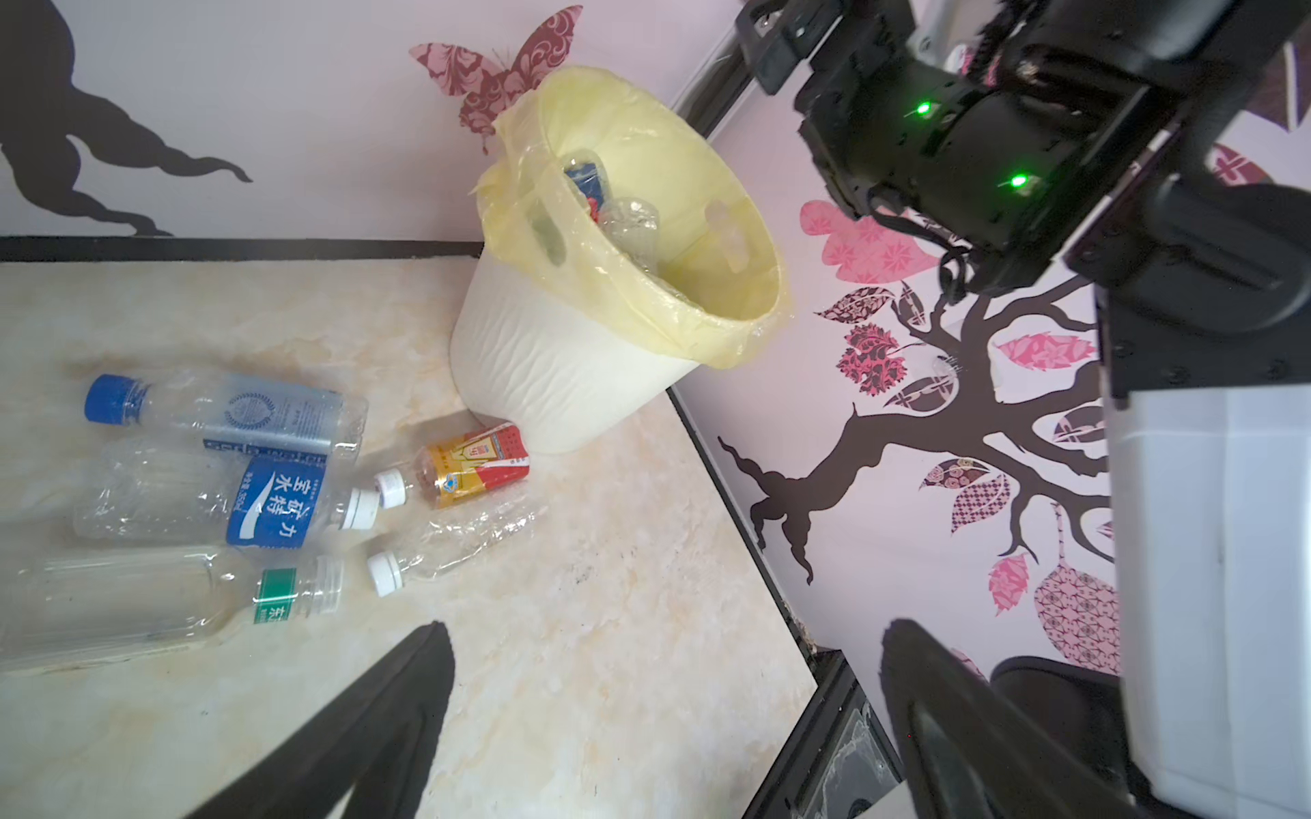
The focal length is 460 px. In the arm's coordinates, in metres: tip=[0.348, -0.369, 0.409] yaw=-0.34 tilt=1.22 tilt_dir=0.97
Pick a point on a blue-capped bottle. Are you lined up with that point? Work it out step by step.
Blue-capped bottle: pixel (220, 411)
Where the gripper would land if lowered straight down: (353, 747)
Gap right in the picture ≈ -0.164 m
Gap up in the picture ≈ 0.184 m
Picture right, in the arm's axes = (cos(yaw), sin(yaw)) = (cos(-0.34), sin(-0.34)) = (0.943, -0.333)
Picture up, in the arm's axes = (-sin(yaw), cos(yaw)) = (0.333, 0.943)
Move = gap right * picture right + gap up * picture up = -0.164 * (0.943, -0.333) + 0.184 * (0.333, 0.943) = (-0.093, 0.228) m
Goal = tip + move = (0.348, -0.369) + (-0.093, 0.228) = (0.255, -0.141) m
Length of the move = sqrt((-0.093)^2 + 0.228^2) = 0.246 m
Lined up (within 0.02 m)? 0.246 >= 0.02, so no
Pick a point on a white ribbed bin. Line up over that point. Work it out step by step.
White ribbed bin: pixel (543, 370)
Where the gripper would land if lowered straight down: (353, 747)
Gap right in the picture ≈ 0.039 m
Gap up in the picture ≈ 0.253 m
Picture right, in the arm's axes = (cos(yaw), sin(yaw)) = (cos(-0.34), sin(-0.34)) = (0.943, -0.333)
Picture up, in the arm's axes = (-sin(yaw), cos(yaw)) = (0.333, 0.943)
Move = gap right * picture right + gap up * picture up = 0.039 * (0.943, -0.333) + 0.253 * (0.333, 0.943) = (0.121, 0.226) m
Goal = tip + move = (0.348, -0.369) + (0.121, 0.226) = (0.469, -0.143) m
Length of the move = sqrt(0.121^2 + 0.226^2) = 0.256 m
Lined up to begin with (within 0.02 m)? 0.256 >= 0.02, so no
